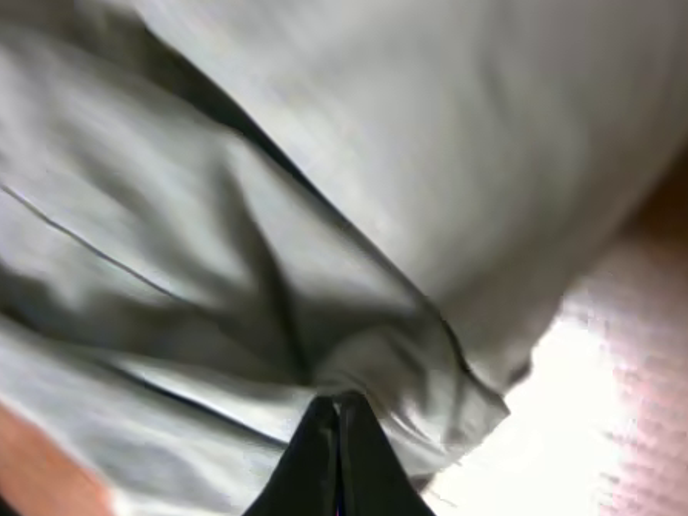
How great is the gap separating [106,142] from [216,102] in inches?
1.33

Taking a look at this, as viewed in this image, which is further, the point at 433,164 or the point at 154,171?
the point at 154,171

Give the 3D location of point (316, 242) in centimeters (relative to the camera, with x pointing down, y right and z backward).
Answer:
(-0.4, -0.7, -11.7)

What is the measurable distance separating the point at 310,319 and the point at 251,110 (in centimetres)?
5.1

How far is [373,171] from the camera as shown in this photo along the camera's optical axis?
0.343 feet

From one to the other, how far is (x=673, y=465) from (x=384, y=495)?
0.251 feet

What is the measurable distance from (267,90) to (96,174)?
5.6 centimetres

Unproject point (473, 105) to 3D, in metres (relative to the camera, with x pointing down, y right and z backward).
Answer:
(-0.029, 0.024, -0.093)

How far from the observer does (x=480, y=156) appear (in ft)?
0.31

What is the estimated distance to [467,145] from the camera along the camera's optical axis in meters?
0.10

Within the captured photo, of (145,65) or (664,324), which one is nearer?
(664,324)

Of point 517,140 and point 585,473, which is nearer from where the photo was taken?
point 517,140

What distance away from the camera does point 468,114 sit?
9.4cm

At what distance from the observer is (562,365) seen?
0.357ft

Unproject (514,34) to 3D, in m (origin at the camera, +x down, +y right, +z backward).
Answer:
(-0.039, 0.030, -0.087)

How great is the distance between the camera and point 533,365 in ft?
0.37

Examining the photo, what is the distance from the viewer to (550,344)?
0.358ft

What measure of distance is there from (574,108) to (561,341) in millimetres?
49

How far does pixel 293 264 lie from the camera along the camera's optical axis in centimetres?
12.2

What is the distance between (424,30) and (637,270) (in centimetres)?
6.1

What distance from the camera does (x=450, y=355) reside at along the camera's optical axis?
4.28 inches
